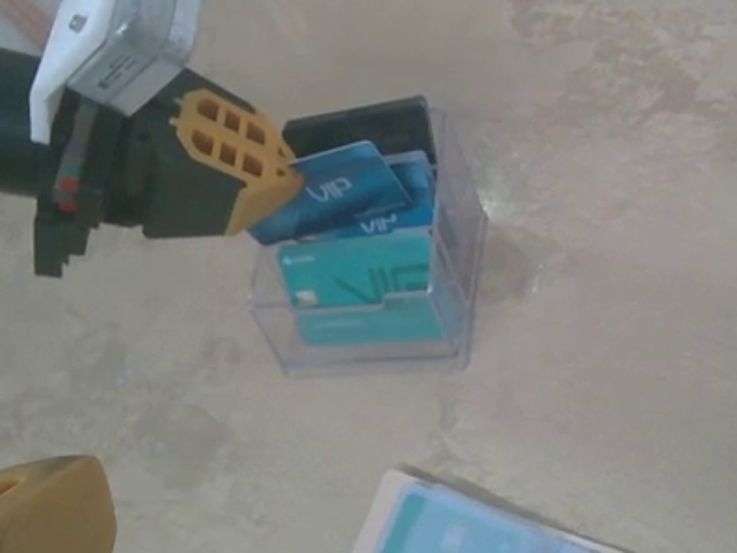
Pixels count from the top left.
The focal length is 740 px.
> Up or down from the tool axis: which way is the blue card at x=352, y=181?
It's down.
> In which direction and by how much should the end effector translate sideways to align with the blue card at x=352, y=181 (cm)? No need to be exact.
6 cm to the left or so.
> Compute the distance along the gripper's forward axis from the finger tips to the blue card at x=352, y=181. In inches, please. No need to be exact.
Roughly 10 in ahead of the tips.
